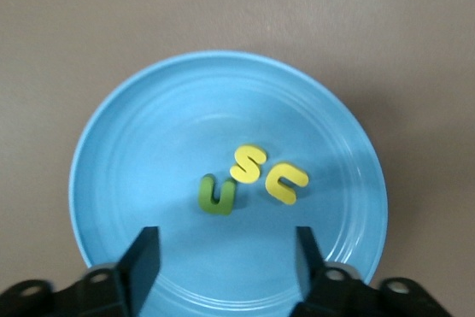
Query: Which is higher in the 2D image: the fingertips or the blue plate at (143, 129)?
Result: the blue plate at (143, 129)
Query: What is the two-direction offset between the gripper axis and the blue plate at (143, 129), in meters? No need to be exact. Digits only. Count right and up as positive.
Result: (-0.06, 0.05)
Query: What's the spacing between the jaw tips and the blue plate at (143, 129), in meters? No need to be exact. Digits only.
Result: 0.10
